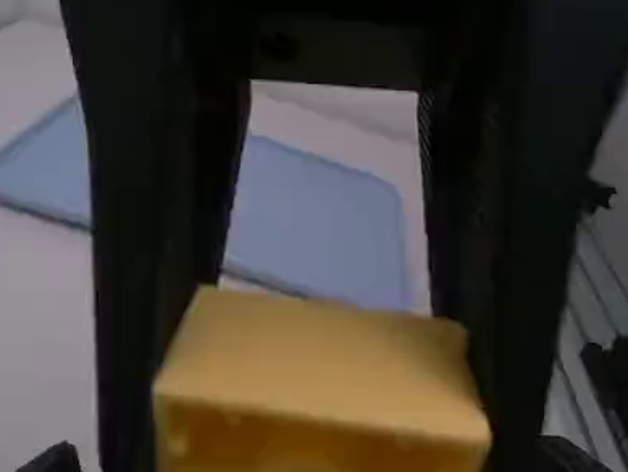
Prompt: Can you tell me whether the point at x=4, y=217 or the point at x=415, y=340 is closer to the camera?
Response: The point at x=415, y=340.

Prompt: I'd like the distance from the camera to the point at x=622, y=285. Answer in mm.
Response: 696 mm.

Prompt: Roughly how far is the point at x=4, y=217 from the point at x=556, y=252 in the actual scene? Answer in mm.
Response: 511 mm.

Prompt: What distance is the point at x=267, y=369 from the camera at? Answer in mm.
Response: 62 mm.

